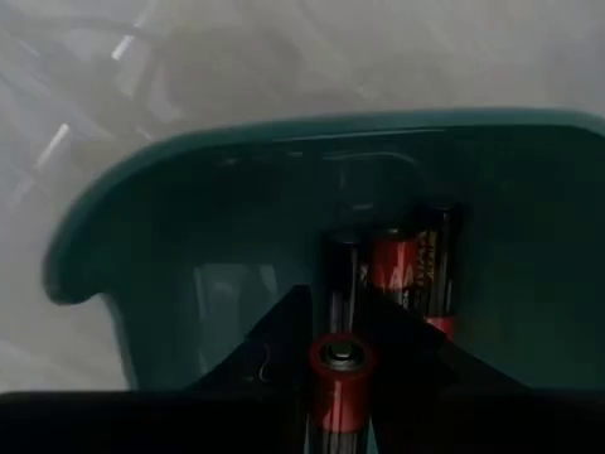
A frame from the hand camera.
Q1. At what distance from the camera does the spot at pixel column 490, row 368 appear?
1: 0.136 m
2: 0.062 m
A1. 2

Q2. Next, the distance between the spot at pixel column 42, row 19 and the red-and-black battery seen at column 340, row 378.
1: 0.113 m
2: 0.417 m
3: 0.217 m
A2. 1

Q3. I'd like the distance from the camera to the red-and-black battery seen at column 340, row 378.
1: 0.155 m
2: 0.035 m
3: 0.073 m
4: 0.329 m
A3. 3

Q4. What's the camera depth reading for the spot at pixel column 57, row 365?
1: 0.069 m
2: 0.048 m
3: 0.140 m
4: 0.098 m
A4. 3

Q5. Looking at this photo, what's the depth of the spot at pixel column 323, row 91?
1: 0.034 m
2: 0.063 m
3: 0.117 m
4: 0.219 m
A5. 3

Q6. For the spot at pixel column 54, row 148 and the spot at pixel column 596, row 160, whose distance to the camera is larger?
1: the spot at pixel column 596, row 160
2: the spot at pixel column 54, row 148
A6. 2

